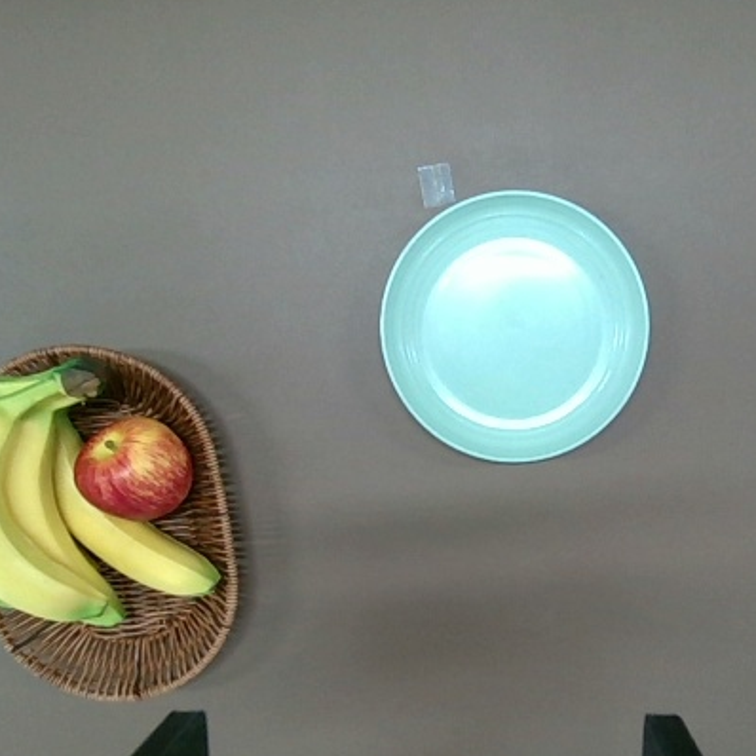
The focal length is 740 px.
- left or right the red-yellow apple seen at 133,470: Left
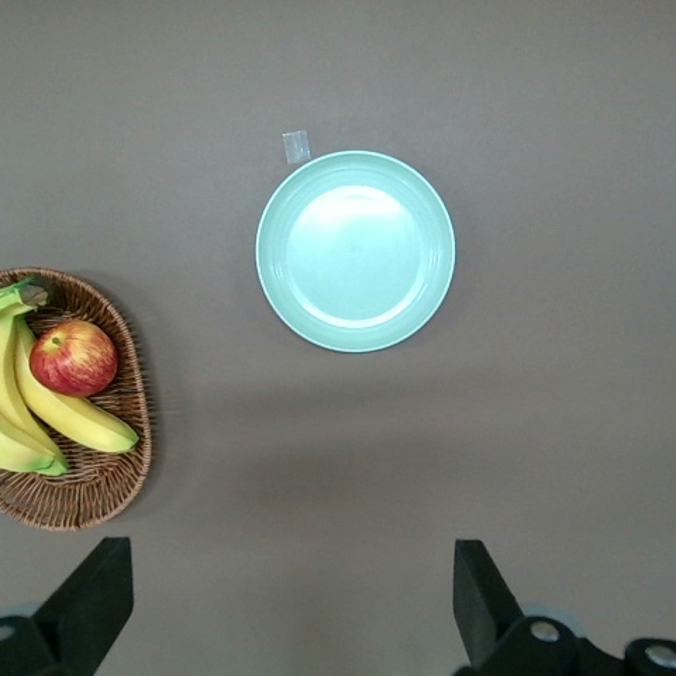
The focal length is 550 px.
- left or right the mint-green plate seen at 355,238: Right
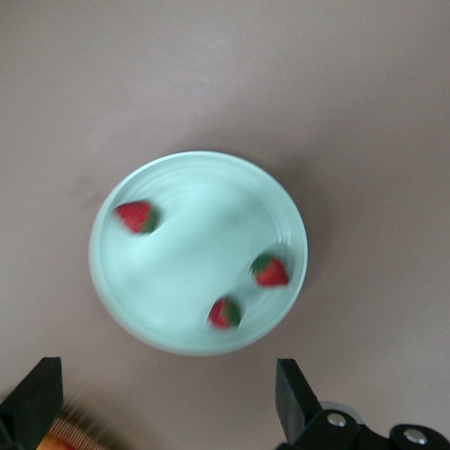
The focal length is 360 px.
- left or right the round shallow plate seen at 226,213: Right
